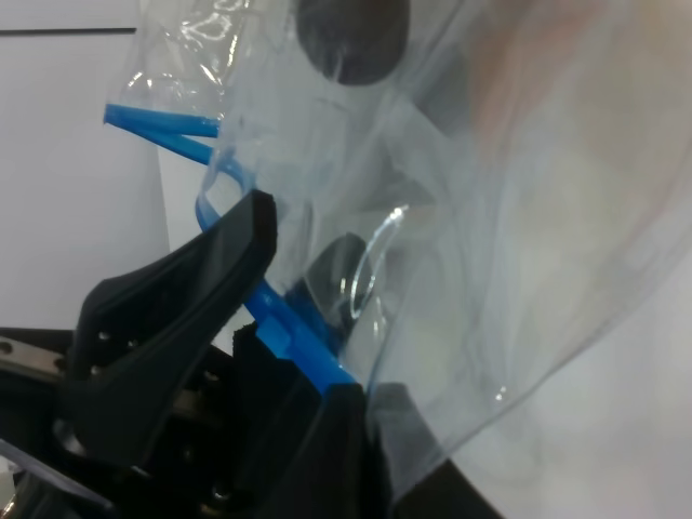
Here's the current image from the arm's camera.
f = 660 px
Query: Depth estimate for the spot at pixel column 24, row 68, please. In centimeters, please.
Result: 78.5
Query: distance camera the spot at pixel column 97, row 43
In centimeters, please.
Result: 80.4
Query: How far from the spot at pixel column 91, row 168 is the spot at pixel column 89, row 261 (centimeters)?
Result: 14.2
